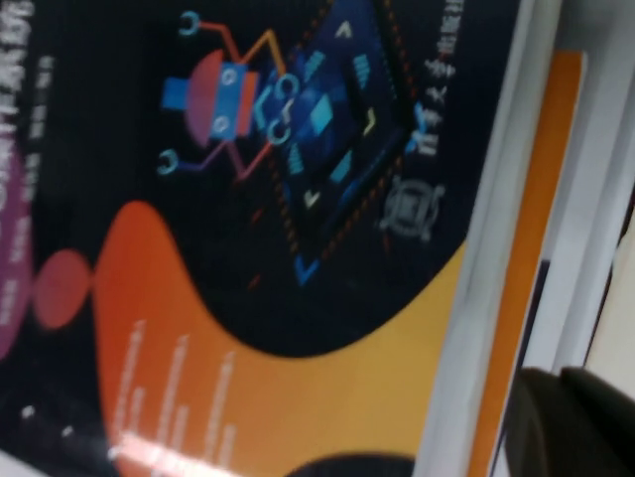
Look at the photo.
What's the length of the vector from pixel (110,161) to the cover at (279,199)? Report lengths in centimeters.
6.2 cm
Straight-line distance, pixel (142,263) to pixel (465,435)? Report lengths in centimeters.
10.9 cm
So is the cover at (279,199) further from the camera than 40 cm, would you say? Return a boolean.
False
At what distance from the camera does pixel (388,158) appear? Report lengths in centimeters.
15.7 cm
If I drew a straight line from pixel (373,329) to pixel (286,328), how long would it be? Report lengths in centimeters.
2.6 cm
